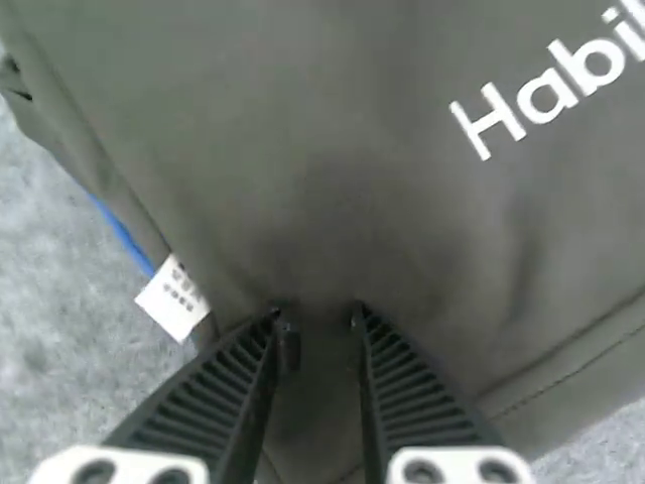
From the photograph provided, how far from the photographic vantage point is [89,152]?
5.66 inches

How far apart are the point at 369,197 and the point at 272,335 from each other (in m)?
0.054

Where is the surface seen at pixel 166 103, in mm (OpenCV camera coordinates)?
(-53, -44, 145)

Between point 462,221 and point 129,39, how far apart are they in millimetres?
121

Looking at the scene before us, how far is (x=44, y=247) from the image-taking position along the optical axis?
0.156 metres

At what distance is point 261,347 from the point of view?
11.5cm

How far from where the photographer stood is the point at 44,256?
6.14 inches

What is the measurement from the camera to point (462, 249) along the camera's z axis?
14.3 centimetres

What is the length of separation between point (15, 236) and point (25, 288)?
1.8 centimetres

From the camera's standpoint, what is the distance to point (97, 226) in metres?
0.158

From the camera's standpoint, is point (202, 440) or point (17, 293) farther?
point (17, 293)

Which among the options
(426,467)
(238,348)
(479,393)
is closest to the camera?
(426,467)

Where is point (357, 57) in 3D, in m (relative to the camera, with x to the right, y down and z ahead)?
(0.008, -0.059, 0.146)

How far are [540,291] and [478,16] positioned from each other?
89 mm

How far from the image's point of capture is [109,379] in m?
0.156

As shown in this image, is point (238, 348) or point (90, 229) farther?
point (90, 229)

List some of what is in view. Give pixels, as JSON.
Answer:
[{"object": "blue shirt", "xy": [122, 227]}]

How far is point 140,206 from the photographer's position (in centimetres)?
14.3
